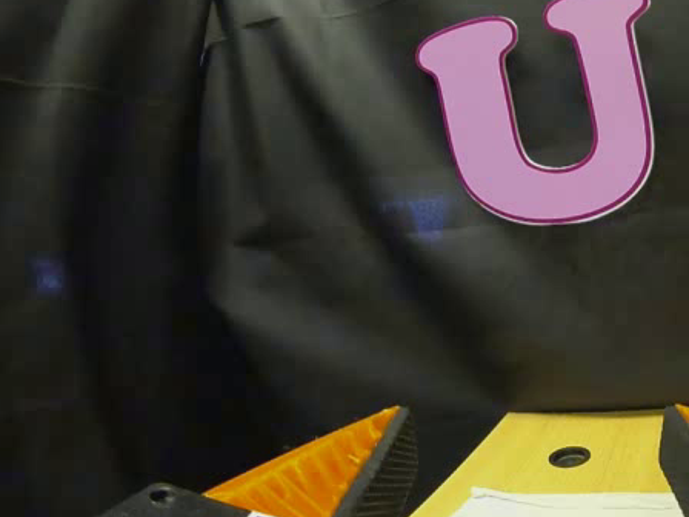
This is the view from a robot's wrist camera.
Tell me how far into the scene the spot at (x=297, y=334) sits, measured from the camera.
The z-distance from the camera to the spot at (x=297, y=334) is 31.5in.
Please give distance of the spot at (x=571, y=317) from the spot at (x=160, y=371).
The segment joining the spot at (x=571, y=317) and the spot at (x=160, y=371) has a length of 25.7in.
Please report the distance between the lens and the spot at (x=577, y=339).
The range from the camera to the spot at (x=577, y=339) is 23.8in.
Would you say the spot at (x=323, y=403) is behind the spot at (x=285, y=482), depth-wise, from the camera's view? Return a boolean.
True
Estimate depth: the spot at (x=571, y=317).
In camera coordinates, the spot at (x=571, y=317) has a depth of 23.6in.
How distant is the spot at (x=285, y=482) from the spot at (x=297, y=334)?
The straight-line distance between the spot at (x=297, y=334) and the spot at (x=285, y=482) is 27.4in.
Could you tell me how far apart the spot at (x=323, y=403) and the spot at (x=577, y=339) really are?
The spot at (x=323, y=403) and the spot at (x=577, y=339) sit about 17.1in from each other.
